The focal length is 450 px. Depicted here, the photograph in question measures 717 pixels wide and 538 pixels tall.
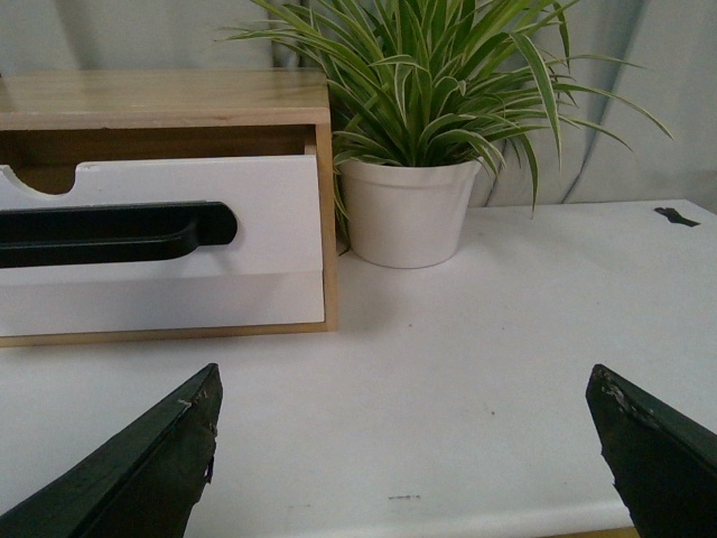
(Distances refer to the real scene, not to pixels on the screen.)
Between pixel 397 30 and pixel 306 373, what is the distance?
345 mm

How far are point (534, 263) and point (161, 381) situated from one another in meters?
0.453

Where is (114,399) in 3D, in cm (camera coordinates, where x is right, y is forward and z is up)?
(-20.6, 37.3, -10.6)

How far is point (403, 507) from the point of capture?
287mm

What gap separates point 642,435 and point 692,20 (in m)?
0.733

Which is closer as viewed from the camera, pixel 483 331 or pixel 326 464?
pixel 326 464

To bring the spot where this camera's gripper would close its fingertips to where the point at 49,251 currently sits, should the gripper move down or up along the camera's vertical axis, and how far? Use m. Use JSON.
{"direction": "up", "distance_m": 0.037}

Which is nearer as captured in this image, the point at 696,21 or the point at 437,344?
the point at 437,344

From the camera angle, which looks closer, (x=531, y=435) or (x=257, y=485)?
(x=257, y=485)

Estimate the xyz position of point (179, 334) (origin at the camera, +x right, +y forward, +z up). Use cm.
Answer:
(-17.8, 44.2, -6.0)

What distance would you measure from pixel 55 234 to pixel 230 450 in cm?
18.9

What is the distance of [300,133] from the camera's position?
0.356 m

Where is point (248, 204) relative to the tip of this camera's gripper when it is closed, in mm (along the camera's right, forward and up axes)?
(-79, 185, 67)

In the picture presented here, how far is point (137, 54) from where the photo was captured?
0.547 m

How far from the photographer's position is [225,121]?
0.342 meters

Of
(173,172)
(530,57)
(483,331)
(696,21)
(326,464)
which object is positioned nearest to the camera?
(173,172)

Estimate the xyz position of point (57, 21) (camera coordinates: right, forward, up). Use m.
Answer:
(-0.355, 0.521, 0.298)

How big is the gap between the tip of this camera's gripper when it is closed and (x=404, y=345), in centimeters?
33.6

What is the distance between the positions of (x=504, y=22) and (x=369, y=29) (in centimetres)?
14.1

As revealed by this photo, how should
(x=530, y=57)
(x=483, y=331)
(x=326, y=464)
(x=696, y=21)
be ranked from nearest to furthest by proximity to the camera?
1. (x=326, y=464)
2. (x=530, y=57)
3. (x=483, y=331)
4. (x=696, y=21)

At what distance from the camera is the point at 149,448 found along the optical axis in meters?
0.071

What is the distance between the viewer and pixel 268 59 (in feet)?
1.837

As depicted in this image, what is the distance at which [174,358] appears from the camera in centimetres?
42.0

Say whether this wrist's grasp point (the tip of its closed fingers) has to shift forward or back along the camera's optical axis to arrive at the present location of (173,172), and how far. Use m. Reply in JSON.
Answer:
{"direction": "forward", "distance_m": 0.175}

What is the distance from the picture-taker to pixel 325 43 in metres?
0.443

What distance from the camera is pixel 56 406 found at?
36.7 centimetres

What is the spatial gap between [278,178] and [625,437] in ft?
0.778
